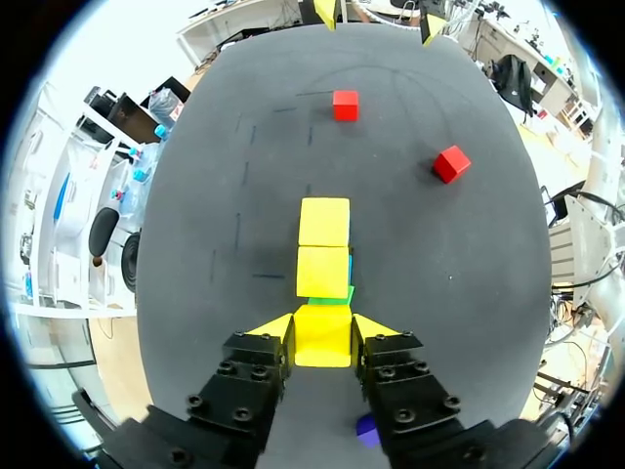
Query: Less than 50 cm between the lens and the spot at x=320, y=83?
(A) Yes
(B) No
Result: A
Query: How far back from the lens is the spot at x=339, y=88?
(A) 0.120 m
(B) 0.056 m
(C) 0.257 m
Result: C
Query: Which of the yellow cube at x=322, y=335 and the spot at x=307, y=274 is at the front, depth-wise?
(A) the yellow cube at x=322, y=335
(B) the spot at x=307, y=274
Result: A
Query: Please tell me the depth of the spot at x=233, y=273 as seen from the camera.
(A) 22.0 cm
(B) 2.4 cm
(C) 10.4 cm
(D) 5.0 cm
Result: A
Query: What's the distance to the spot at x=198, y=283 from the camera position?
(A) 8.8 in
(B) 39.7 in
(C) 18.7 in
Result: A
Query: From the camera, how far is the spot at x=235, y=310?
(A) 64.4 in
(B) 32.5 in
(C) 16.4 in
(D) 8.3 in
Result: D
